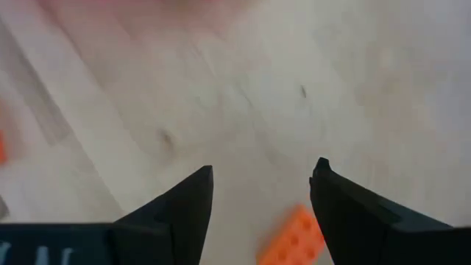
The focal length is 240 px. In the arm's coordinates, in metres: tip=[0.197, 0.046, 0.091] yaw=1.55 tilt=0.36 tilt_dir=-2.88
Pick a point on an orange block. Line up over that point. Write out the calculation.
Orange block: pixel (294, 237)
Going straight down, the gripper lands at: (261, 152)
Offset right in the picture: about 0.028 m
Offset up in the picture: about -0.069 m
Picture right, in the arm's axes = (cos(yaw), sin(yaw)) = (cos(1.55), sin(1.55)) = (0.021, 1.000)
Picture up, in the arm's axes = (-sin(yaw), cos(yaw)) = (-1.000, 0.021)
Move = offset right * picture right + offset up * picture up = 0.028 * (0.021, 1.000) + (-0.069) * (-1.000, 0.021) = (0.070, 0.027) m
Target = tip + move = (0.197, 0.046) + (0.070, 0.027) = (0.267, 0.073) m
Distance to move = sqrt(0.070^2 + 0.027^2) = 0.075 m
Already lined up (within 0.02 m)? 0.075 >= 0.02, so no
